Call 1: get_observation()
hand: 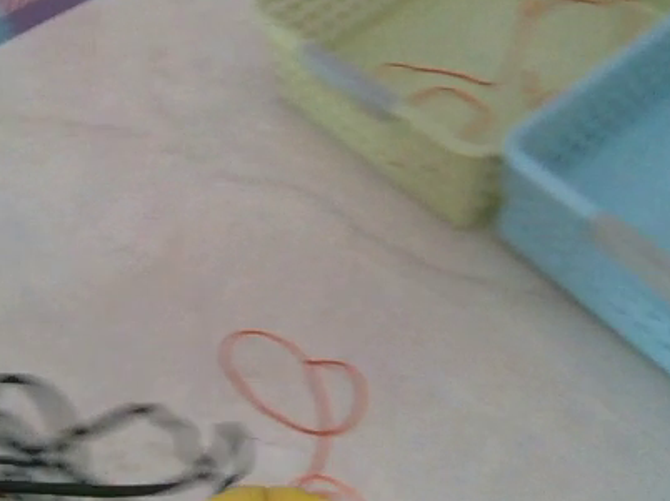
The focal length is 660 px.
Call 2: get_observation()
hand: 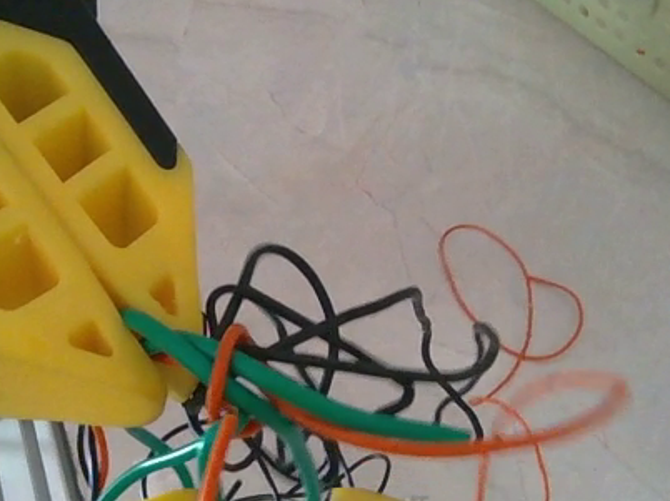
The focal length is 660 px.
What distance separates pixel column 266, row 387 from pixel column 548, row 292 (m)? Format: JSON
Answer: {"value_m": 0.292}
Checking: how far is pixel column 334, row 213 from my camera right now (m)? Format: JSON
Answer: {"value_m": 0.407}
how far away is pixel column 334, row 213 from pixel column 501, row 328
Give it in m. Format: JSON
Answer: {"value_m": 0.121}
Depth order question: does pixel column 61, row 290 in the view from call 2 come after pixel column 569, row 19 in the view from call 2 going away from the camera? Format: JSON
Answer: {"value": false}
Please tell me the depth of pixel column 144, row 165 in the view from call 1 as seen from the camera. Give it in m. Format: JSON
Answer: {"value_m": 0.481}
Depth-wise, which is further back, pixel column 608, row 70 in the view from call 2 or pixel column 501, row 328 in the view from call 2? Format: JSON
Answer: {"value": "pixel column 608, row 70 in the view from call 2"}
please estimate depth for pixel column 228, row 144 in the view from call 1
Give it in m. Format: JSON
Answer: {"value_m": 0.490}
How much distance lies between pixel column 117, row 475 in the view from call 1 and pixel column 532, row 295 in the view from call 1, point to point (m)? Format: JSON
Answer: {"value_m": 0.263}
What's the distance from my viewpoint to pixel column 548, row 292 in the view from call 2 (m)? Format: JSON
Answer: {"value_m": 0.356}
